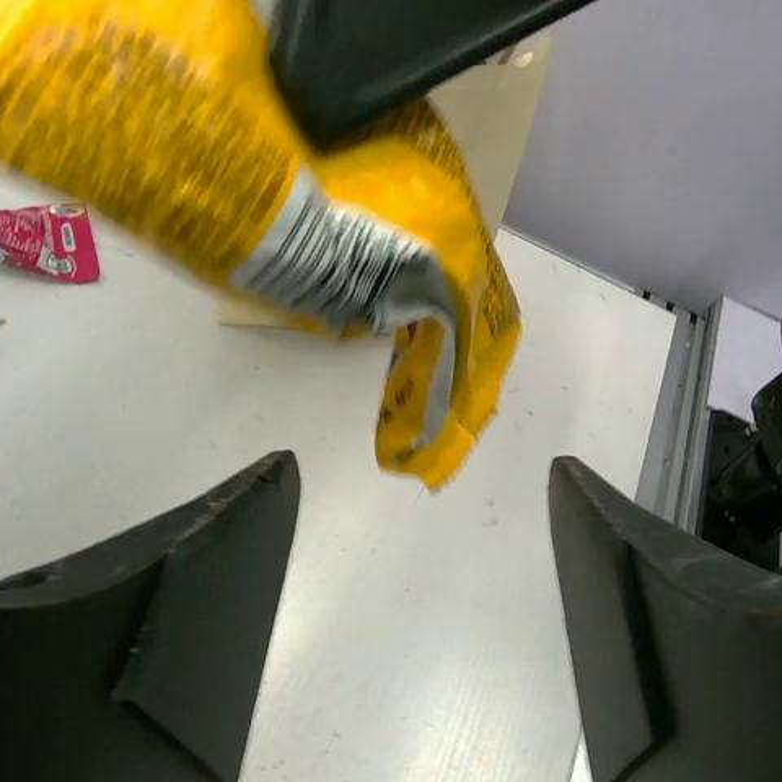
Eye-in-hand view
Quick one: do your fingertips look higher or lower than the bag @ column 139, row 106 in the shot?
lower
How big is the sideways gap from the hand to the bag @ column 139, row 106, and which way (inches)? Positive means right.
-1.2
